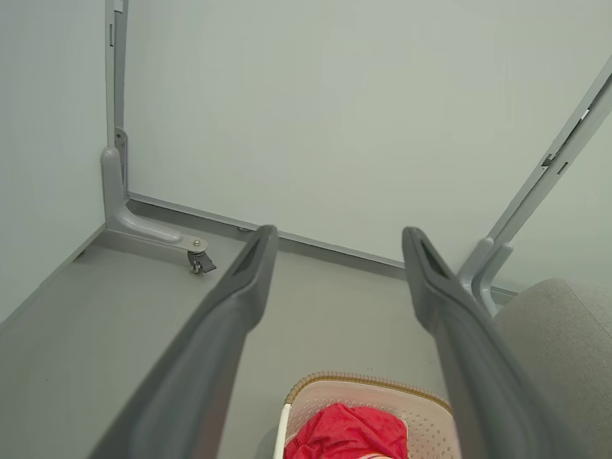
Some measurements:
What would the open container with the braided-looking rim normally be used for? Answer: It is normally used for holding and carrying things such as laundry.
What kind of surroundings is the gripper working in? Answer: It is in an indoor space with a plain grey floor, enclosed by white panels on metal frames.
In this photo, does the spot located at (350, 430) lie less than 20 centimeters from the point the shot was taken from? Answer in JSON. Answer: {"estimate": false}
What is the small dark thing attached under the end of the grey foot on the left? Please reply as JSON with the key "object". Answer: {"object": "caster wheel"}
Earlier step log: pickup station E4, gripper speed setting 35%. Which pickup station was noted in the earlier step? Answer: Station E4
